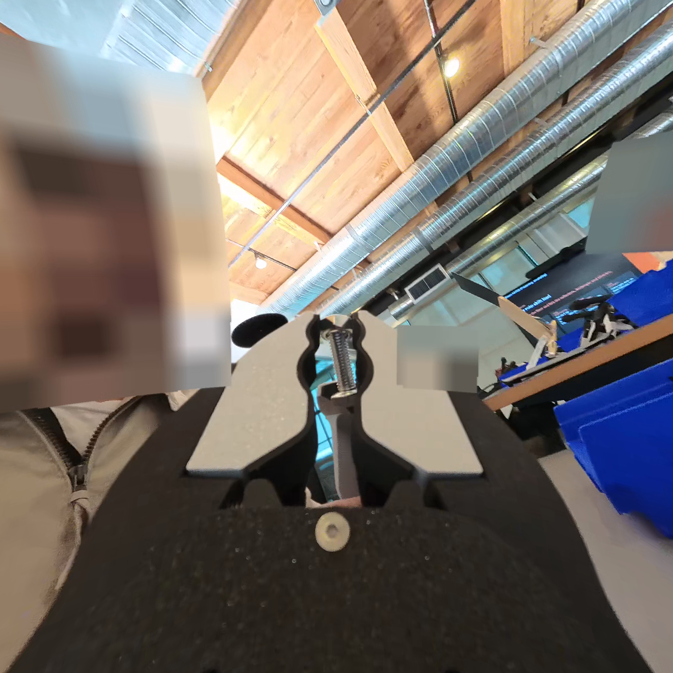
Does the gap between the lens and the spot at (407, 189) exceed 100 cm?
yes
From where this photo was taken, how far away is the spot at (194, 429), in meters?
It's about 0.072 m away.
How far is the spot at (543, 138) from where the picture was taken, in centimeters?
281.6 cm.
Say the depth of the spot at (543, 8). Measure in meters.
Around 2.292 m.
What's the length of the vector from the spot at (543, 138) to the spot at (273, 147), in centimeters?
I'd say 266.1 cm.
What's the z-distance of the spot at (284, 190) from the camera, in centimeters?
About 289.2 cm from the camera.
